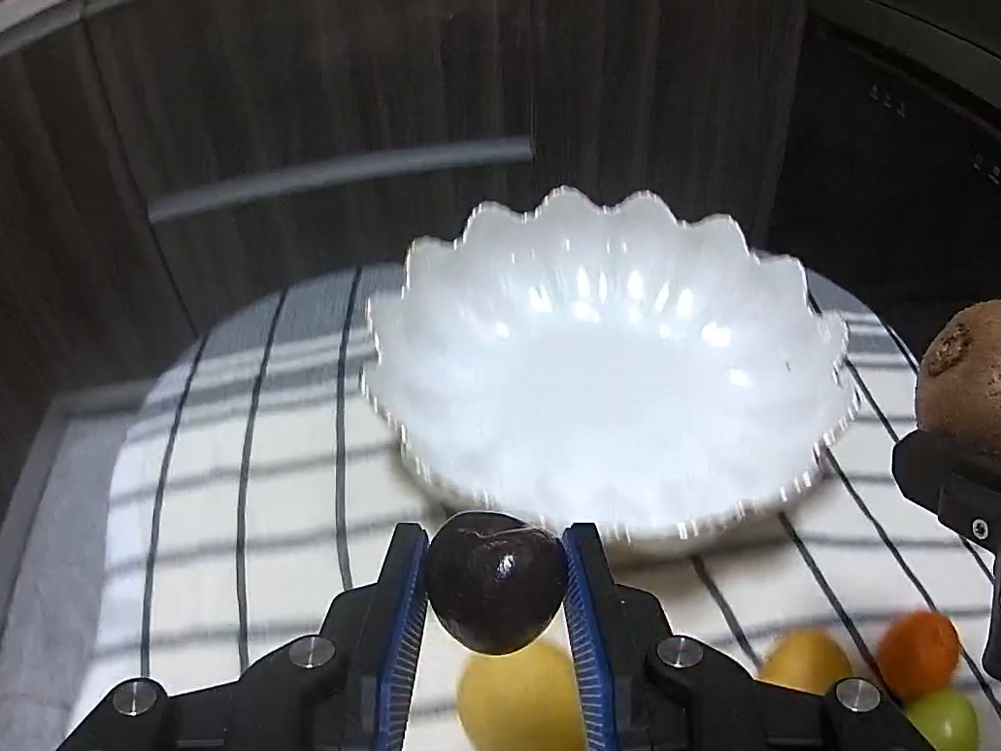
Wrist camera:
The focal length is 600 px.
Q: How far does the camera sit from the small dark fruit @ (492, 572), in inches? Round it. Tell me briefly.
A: From where the picture was taken, the small dark fruit @ (492, 572) is about 4 inches away.
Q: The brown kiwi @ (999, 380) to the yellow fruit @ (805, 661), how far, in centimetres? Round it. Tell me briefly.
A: As the crow flies, the brown kiwi @ (999, 380) to the yellow fruit @ (805, 661) is 17 centimetres.
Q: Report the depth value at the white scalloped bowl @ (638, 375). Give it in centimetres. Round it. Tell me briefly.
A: From the lens, the white scalloped bowl @ (638, 375) is about 38 centimetres away.
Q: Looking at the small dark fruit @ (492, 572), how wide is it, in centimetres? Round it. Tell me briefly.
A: To grasp the small dark fruit @ (492, 572), the gripper must open about 3 centimetres.
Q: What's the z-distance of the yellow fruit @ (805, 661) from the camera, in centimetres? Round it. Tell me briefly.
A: From where the picture was taken, the yellow fruit @ (805, 661) is about 22 centimetres away.
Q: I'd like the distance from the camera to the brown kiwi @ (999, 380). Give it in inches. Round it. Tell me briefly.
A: The distance from the camera to the brown kiwi @ (999, 380) is 4 inches.
